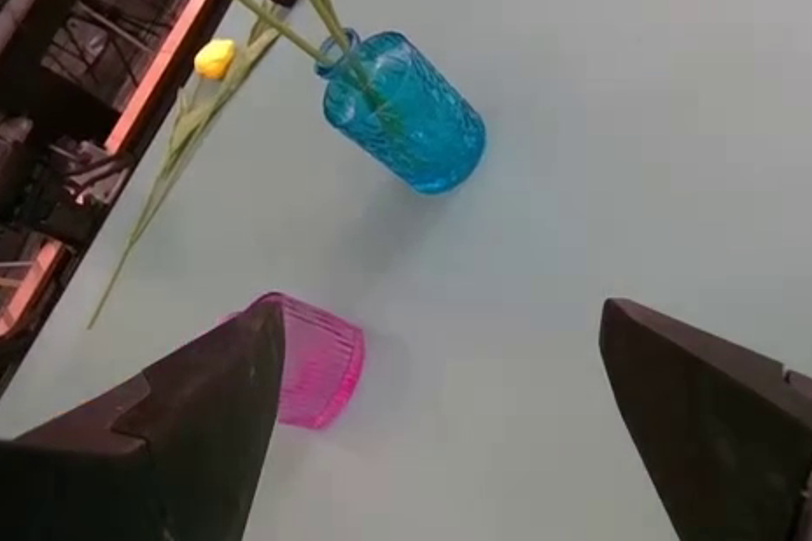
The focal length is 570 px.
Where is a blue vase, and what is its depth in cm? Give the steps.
Position in the image: (396, 109)
Opposite edges: (327, 39), (466, 178)
Size in pixels = √((466 − 327)² + (178 − 39)²) = 197 px
Real size ≈ 11.6 cm
Distance from the camera = focal length × real size / size in pixels = 570 × 11.6 / 197 = 33.6 cm
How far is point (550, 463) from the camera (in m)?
0.258
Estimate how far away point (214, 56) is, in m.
0.605
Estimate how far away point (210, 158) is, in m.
0.553
